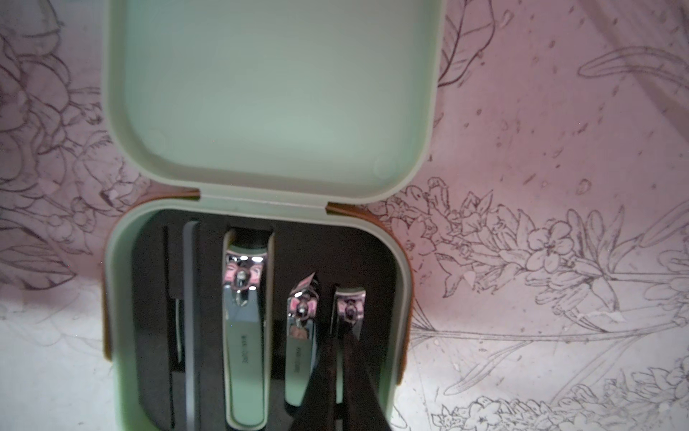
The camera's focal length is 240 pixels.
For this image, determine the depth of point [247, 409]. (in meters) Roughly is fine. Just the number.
0.10

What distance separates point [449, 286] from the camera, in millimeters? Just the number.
108

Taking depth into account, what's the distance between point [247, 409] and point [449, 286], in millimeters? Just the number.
99

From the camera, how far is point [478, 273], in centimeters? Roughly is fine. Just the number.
11

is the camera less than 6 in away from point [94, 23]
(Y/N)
Y.

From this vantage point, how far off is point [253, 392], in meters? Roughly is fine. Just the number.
0.10

